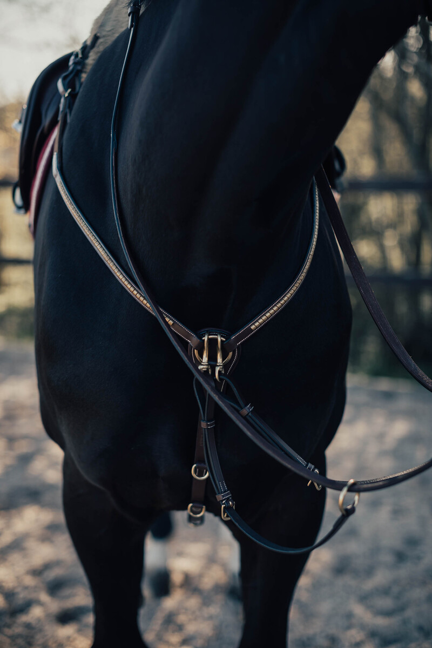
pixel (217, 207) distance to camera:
90.1cm.
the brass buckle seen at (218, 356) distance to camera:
98.1cm.
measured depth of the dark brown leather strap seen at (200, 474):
104.1cm.
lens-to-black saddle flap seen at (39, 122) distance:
145.6cm.
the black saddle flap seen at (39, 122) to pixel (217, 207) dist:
70.4cm.
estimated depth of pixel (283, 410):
106.0cm.
